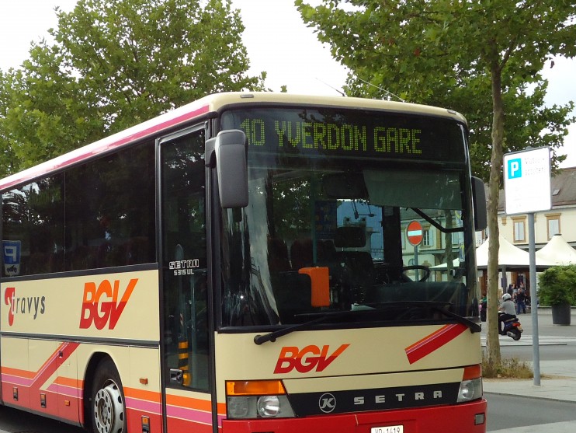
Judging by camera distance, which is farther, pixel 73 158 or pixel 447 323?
pixel 73 158

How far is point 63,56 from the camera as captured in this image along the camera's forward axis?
26.9m

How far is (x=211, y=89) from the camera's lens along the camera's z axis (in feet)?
88.1

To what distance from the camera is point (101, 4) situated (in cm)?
2740

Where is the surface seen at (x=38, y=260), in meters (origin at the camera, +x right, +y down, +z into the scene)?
(-2.93, 0.51, 10.99)

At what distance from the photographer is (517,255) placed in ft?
135

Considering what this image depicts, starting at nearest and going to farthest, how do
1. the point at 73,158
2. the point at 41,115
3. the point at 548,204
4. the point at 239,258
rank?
the point at 239,258 < the point at 73,158 < the point at 548,204 < the point at 41,115

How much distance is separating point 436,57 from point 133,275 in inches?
386

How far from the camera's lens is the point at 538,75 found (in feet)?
58.4

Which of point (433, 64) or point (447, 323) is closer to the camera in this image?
point (447, 323)

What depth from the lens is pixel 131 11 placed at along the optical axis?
88.2 ft

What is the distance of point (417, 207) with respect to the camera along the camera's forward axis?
785cm

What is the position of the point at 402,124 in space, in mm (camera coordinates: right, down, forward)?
(952, -763, 8016)

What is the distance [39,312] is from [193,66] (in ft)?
53.9

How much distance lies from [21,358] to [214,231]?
201 inches

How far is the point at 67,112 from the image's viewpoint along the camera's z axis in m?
26.2

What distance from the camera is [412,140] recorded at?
316 inches

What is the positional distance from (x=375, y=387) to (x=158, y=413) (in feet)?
6.32

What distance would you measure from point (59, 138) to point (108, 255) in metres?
17.8

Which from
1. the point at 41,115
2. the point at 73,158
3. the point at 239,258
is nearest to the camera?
the point at 239,258

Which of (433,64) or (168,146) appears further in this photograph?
(433,64)

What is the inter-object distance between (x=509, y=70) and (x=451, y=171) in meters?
10.2

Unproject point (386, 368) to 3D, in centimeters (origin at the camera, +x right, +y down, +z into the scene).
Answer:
(77, 120, 752)
